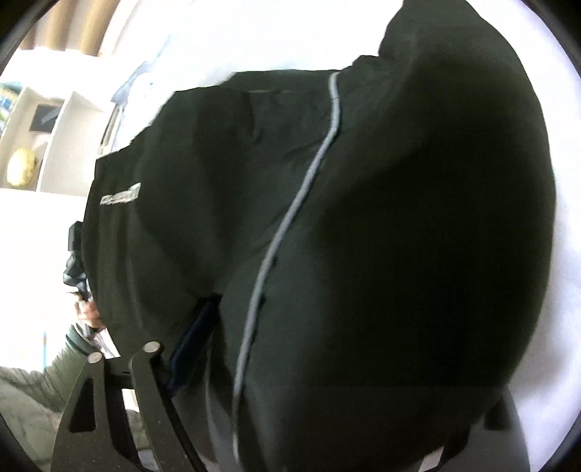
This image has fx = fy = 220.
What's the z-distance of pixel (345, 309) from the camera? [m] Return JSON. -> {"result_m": 0.066}
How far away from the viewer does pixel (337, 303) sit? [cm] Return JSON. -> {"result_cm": 6.8}
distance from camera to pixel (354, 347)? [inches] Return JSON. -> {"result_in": 2.4}
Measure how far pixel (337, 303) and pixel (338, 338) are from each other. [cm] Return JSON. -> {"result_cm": 1.1}
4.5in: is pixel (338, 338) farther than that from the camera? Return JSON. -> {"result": false}
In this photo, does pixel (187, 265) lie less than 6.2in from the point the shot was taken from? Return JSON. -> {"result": true}
